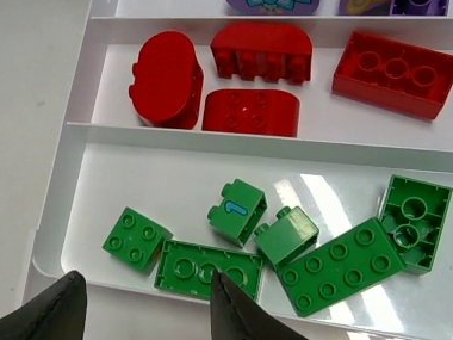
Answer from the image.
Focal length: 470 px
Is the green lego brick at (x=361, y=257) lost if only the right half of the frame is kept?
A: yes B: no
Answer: B
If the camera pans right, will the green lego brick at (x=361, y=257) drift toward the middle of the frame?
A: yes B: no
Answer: A
